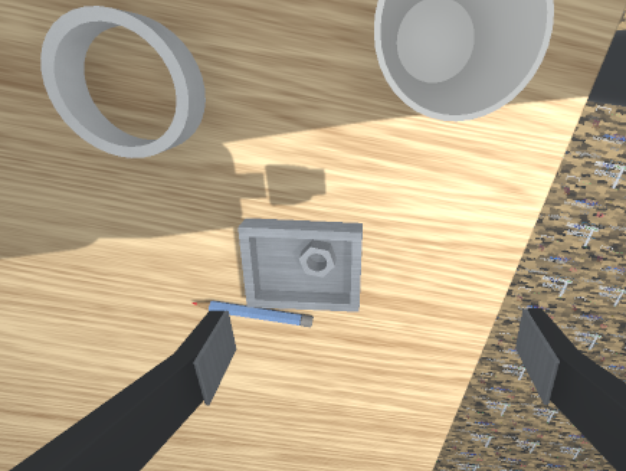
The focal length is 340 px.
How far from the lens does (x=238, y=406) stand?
400 millimetres

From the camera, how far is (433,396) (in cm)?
35.3

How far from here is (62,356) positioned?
39.9cm

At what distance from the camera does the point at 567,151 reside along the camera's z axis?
0.87 m

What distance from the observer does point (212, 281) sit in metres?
0.33

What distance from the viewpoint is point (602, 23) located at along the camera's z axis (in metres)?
0.18

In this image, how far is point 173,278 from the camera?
333 millimetres

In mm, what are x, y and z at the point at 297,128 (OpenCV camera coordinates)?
(-8, -80, 251)

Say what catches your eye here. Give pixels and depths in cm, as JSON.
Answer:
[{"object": "nut", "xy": [314, 265], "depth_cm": 29.1}, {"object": "cup", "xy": [464, 20], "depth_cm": 19.4}, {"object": "tray", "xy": [284, 271], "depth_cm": 30.7}, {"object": "pencil", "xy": [258, 313], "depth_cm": 32.5}]

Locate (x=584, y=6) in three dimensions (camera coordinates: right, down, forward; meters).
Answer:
(0.175, -0.147, 0.179)

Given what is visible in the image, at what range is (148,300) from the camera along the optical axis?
1.144 feet
